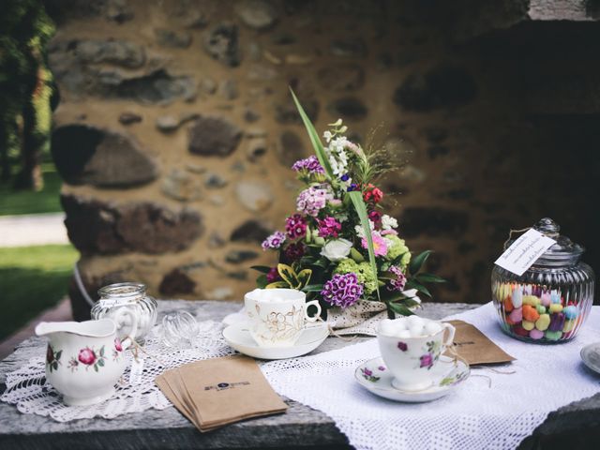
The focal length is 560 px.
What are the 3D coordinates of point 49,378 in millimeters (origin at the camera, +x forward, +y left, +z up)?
(1004, 451, -276)

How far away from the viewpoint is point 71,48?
222cm

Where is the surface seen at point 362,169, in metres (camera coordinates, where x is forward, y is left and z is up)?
(1.39, -0.16, 0.14)

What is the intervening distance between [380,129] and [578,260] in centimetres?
137

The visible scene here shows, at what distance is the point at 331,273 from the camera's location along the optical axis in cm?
140

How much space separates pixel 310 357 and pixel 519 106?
1805 millimetres

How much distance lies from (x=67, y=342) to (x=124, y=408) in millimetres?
156

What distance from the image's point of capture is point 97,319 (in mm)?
1206

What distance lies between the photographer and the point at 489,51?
8.05 ft

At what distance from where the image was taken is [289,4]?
2.33m

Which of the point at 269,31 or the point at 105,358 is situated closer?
the point at 105,358

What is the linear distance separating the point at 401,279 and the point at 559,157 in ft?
5.08

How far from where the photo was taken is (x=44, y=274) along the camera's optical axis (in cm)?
479

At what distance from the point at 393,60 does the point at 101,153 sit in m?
1.30

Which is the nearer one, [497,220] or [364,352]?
[364,352]

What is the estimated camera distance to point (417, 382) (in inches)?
39.7

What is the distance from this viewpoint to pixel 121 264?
2.36m

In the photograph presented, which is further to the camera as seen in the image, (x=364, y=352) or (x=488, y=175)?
(x=488, y=175)

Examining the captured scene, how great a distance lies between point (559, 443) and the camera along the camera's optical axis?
1.95 meters

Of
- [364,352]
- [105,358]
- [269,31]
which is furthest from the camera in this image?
[269,31]

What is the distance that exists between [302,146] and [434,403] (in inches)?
62.6

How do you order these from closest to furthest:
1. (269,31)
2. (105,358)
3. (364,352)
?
1. (105,358)
2. (364,352)
3. (269,31)

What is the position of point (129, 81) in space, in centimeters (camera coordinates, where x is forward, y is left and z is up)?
(227, 69, 58)
